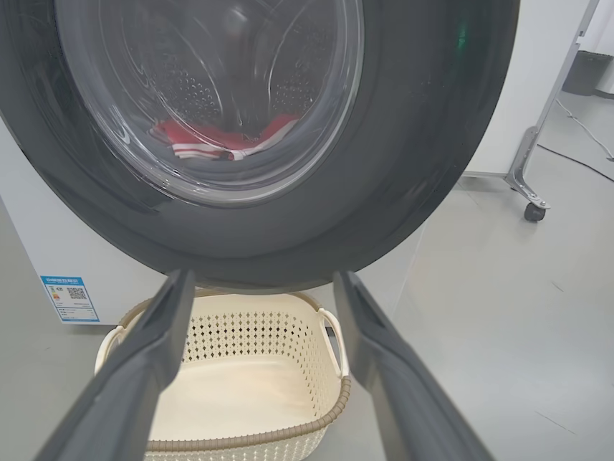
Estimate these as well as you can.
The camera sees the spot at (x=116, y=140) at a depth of 39.4 cm.
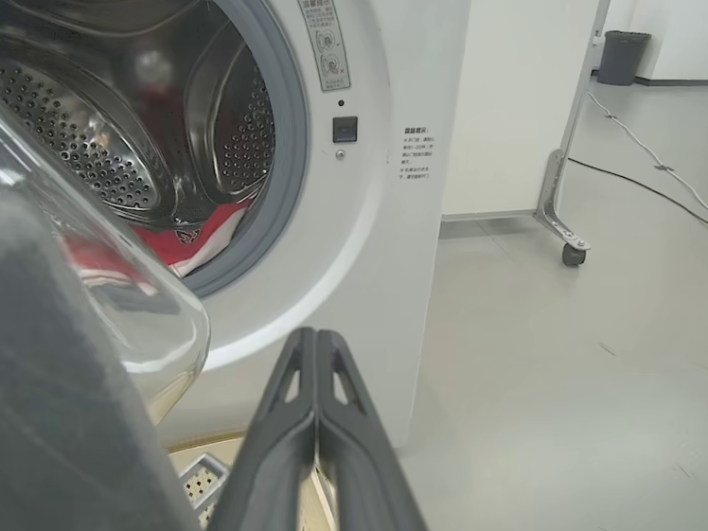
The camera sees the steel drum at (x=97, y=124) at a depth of 61.5 cm.
